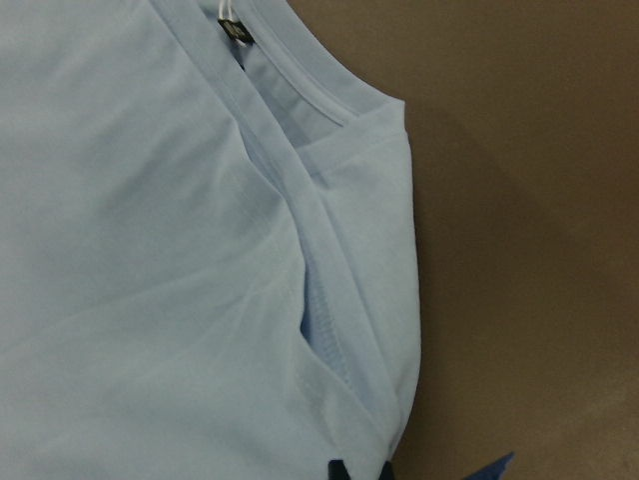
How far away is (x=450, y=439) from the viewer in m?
0.223

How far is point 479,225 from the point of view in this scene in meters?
0.225

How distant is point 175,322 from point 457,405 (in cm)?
15.4

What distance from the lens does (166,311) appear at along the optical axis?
0.829 feet

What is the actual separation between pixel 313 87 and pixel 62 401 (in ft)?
0.692

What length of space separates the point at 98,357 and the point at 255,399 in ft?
0.290

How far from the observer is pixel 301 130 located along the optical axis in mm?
237

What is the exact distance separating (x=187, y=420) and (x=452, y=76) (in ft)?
0.746

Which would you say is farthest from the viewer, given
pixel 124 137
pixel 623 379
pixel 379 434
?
pixel 124 137

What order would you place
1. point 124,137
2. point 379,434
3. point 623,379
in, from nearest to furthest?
point 379,434
point 623,379
point 124,137

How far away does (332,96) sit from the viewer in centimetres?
23.6

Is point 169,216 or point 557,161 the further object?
point 169,216

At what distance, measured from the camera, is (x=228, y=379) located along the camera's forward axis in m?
0.251

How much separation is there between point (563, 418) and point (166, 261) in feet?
0.691

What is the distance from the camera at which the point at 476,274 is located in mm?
224

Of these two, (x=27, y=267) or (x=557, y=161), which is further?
(x=27, y=267)

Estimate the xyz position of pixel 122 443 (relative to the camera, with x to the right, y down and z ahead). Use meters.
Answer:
(-0.108, 0.112, 0.251)

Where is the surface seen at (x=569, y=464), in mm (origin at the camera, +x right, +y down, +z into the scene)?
(117, 106, 215)

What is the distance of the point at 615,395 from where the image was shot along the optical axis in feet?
0.704

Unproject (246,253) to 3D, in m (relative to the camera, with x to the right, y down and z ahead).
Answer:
(-0.040, 0.008, 0.246)

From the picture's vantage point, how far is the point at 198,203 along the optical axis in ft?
0.790

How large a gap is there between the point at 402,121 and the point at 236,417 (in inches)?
6.90
